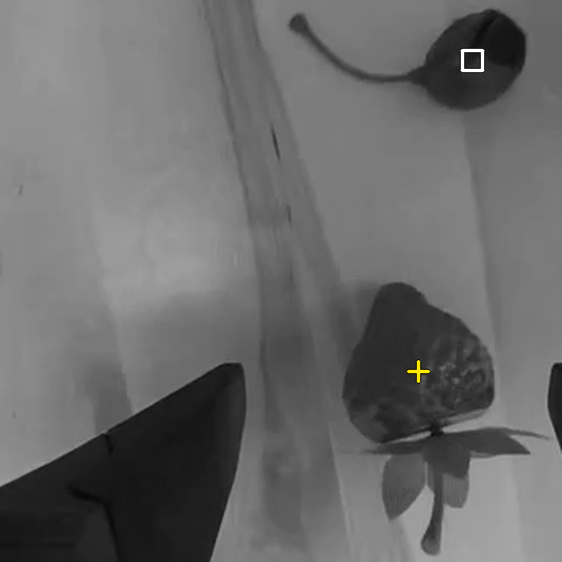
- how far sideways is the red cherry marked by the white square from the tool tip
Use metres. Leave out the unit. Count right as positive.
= 0.012
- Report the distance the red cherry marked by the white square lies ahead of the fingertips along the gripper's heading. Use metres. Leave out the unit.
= 0.027
